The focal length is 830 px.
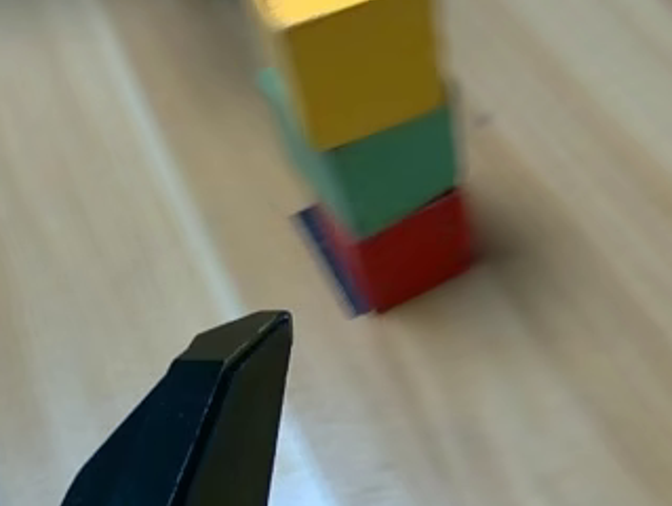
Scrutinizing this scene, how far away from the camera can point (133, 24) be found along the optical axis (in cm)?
39.8

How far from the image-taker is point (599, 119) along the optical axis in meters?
0.315

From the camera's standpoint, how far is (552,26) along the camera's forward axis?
1.165 ft

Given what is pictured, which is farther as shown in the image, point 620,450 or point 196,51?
point 196,51

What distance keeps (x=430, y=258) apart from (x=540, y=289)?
39 millimetres

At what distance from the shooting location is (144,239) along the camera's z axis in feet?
1.038

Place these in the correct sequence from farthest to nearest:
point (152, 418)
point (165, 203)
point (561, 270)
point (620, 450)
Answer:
point (165, 203), point (561, 270), point (620, 450), point (152, 418)

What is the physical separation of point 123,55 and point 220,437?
319 millimetres

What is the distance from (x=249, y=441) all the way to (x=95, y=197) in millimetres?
245

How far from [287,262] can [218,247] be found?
0.090ft

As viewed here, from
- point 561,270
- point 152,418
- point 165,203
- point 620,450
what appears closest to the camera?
point 152,418

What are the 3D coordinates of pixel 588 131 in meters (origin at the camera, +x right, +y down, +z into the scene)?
(0.097, -0.047, 0.312)

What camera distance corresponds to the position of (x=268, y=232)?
308mm

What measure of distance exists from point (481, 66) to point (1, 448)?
227 mm

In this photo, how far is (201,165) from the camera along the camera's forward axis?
0.336 metres

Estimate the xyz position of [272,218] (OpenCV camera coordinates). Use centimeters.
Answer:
(-2.2, -1.2, 31.3)

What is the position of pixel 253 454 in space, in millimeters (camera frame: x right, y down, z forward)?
(-10, 26, 107)

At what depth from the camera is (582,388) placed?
24.5 centimetres

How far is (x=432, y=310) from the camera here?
0.274 m

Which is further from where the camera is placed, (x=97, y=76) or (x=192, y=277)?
(x=97, y=76)

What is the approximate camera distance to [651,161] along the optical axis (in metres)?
0.297

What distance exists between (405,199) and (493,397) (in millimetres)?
66

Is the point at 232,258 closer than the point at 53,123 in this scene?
Yes
